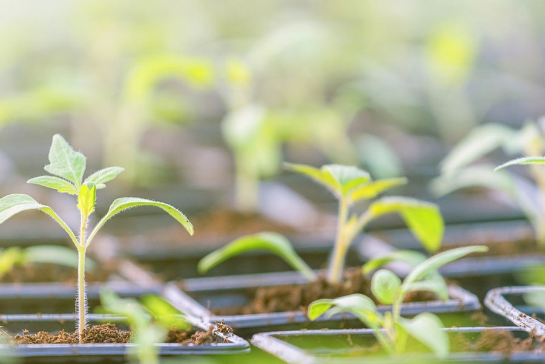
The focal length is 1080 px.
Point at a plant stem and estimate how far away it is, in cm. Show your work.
Position in the image: (81, 283)
Edge pixels: (81, 342), (82, 213)
Size in pixels = √((82 − 81)² + (342 − 213)²) = 129 px
Actual size ≈ 2.8 cm
Depth = focal length × actual size / size in pixels = 1080 × 2.8 / 129 = 23.4 cm
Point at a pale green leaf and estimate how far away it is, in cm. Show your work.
Position in the image: (258, 245)
Edge pixels: (203, 258), (300, 256)
Size in pixels = √((300 − 203)² + (258 − 256)²) = 97 px
Actual size ≈ 2.5 cm
Depth = focal length × actual size / size in pixels = 1080 × 2.5 / 97 = 27.8 cm
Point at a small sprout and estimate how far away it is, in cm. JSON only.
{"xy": [85, 206], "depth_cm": 23.7}
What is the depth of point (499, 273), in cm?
31.1
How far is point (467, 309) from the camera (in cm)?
26.7
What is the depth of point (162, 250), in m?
0.344
